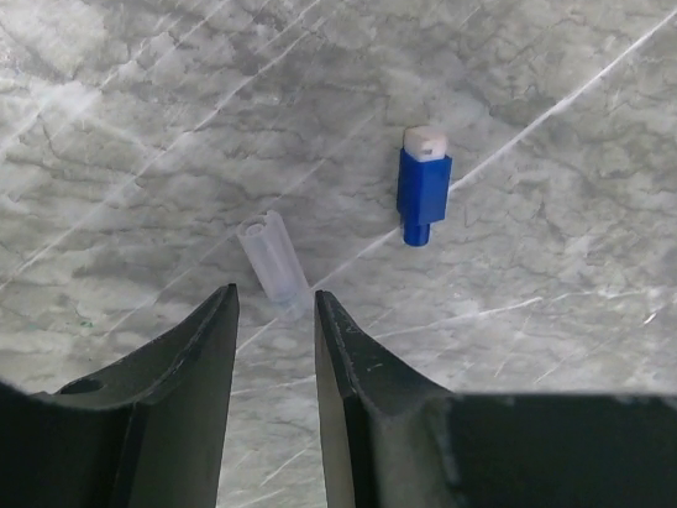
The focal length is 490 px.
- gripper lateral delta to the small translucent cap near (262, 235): left by 5 mm
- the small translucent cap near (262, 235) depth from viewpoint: 158 mm
